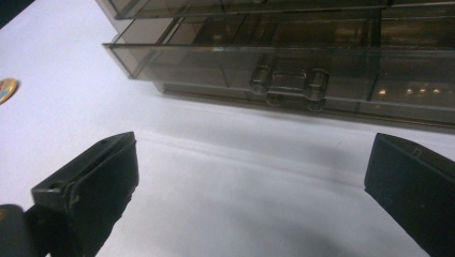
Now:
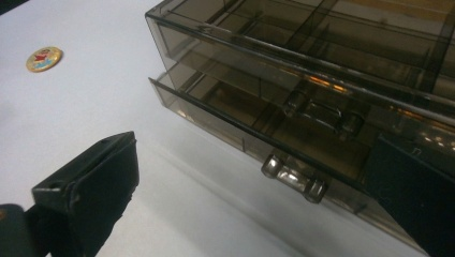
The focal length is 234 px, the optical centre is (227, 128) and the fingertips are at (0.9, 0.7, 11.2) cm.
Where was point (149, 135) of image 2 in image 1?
[128, 123]
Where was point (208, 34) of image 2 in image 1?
out of view
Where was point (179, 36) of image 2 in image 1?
out of view
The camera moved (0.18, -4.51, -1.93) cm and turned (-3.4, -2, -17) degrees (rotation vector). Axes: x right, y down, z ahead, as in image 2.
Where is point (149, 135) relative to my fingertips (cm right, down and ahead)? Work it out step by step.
Match in image 1: (128, 123)
Lens distortion: small
Without the rotation = (128, 123) rotated by (3.4, 2, 17) degrees = (145, 82)
Parallax in y = 82 - 135 = -53 px
Pixels from centre = 82 - 128 = -46 px
Depth = (focal length * move down - pixels from centre * move ahead) / parallax = (234 * (-4.51) - (-46) * (-1.93)) / (-53) = (-1055.34 - 88.78) / (-53) = -1144.12 / (-53) = 21.6 cm
Right of the camera = (x - centre x) * depth / focal length = (149 - 227) * 21.6 / 234 = -7.2 cm
Down from the camera = (y - centre y) * depth / focal length = (135 - 128) * 21.6 / 234 = 0.6 cm
From the fingertips = (right, down, depth) - fingertips = (-7.2, 0.6, 21.6) - (0.9, 0.7, 11.2) = (-8.1, -0.1, 10.4) cm
Between the fingers? no
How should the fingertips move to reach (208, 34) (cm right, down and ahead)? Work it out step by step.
Match in image 1: out of view, so can't triangulate
Depth by eye ~ 12.2 cm
Right of the camera = (x - centre x) * depth / focal length = (208 - 227) * 12.2 / 234 = -1.0 cm
Down from the camera = (y - centre y) * depth / focal length = (34 - 128) * 12.2 / 234 = -4.9 cm
From the fingertips = (right, down, depth) - fingertips = (-1.0, -4.9, 12.2) - (0.9, 0.7, 11.2) = (-1.9, -5.6, 1.0) cm
Between the fingers? no
